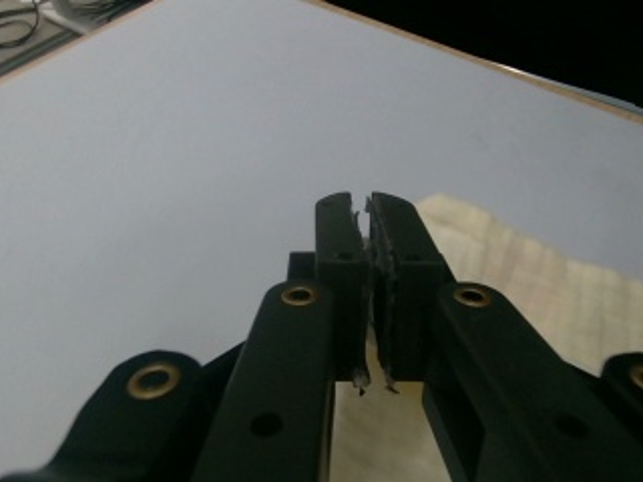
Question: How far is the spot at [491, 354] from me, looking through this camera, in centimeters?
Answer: 6.1 centimeters

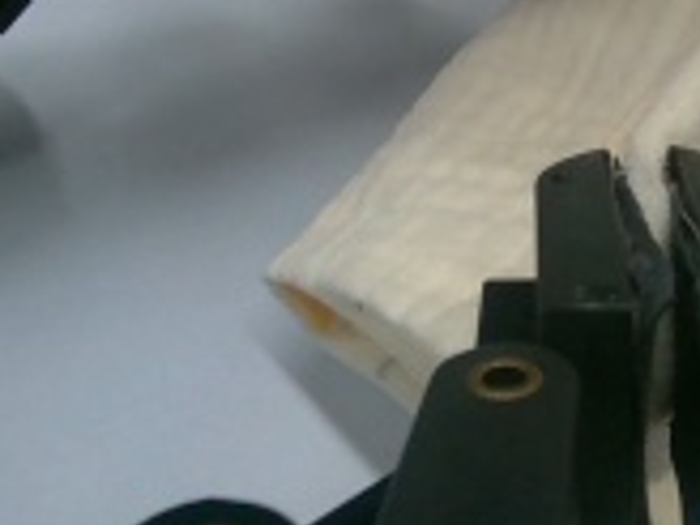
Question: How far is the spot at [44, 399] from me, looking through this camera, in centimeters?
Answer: 21.6 centimeters

